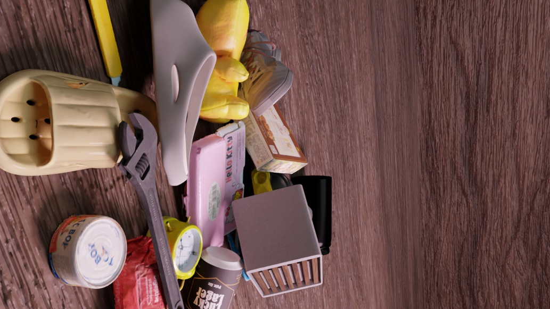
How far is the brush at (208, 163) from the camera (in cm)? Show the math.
Opposite edges: (210, 134), (206, 195)
Actual size across the view ~ 10.1 cm
Size in pixels = sqrt((210 - 206)**2 + (195 - 134)**2) = 61 px
Focal length ~ 490 px
Depth = focal length * actual size / size in pixels = 490 * 10.1 / 61 = 81.1 cm
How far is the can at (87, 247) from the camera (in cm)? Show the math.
Opposite edges: (48, 251), (126, 251)
Actual size across the view ~ 9.2 cm
Size in pixels = 126 - 48 = 78 px
Depth = focal length * actual size / size in pixels = 490 * 9.2 / 78 = 57.8 cm
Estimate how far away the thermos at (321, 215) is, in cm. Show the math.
Opposite edges: (323, 175), (323, 255)
Actual size across the view ~ 18.5 cm
Size in pixels = 255 - 175 = 80 px
Depth = focal length * actual size / size in pixels = 490 * 18.5 / 80 = 113.3 cm
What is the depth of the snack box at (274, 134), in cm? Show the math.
Opposite edges: (251, 110), (285, 173)
Actual size across the view ~ 13.1 cm
Size in pixels = sqrt((285 - 251)**2 + (173 - 110)**2) = 72 px
Depth = focal length * actual size / size in pixels = 490 * 13.1 / 72 = 89.2 cm
